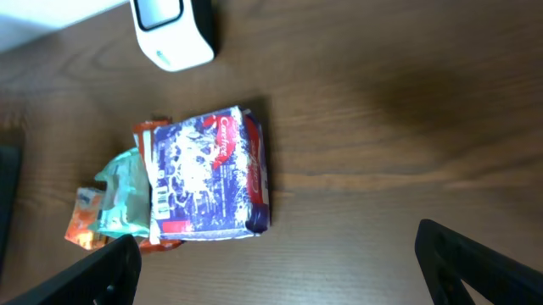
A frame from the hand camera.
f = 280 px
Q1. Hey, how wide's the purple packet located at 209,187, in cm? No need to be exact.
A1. 12cm

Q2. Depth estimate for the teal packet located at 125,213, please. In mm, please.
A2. 323mm

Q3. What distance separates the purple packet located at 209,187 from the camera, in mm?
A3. 261mm

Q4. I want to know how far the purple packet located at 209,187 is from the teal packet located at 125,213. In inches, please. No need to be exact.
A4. 5in

